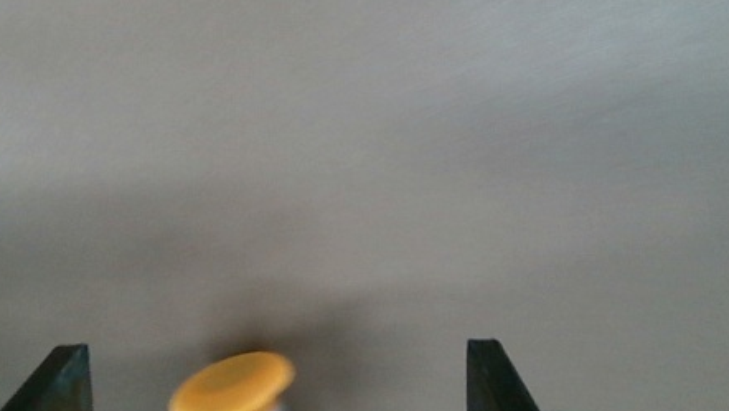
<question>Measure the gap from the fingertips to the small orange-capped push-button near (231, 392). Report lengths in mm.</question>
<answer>It's 49 millimetres.</answer>
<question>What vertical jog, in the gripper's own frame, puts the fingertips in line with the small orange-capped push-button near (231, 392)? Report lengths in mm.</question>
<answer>The gripper should go 30 millimetres down.</answer>
